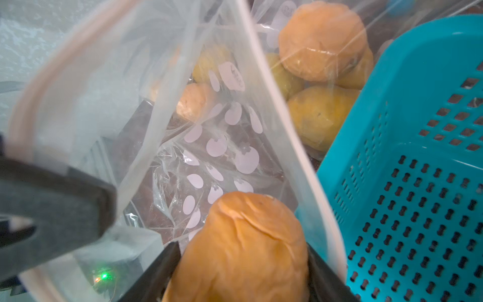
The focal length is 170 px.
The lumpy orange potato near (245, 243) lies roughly 2.9 centimetres from the fingertips.
